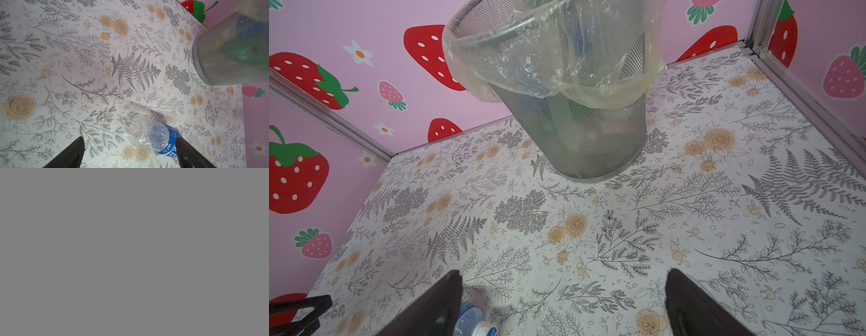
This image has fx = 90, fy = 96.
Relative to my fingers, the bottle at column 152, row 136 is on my right.
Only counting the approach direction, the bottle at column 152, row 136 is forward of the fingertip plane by 6.7 centimeters.
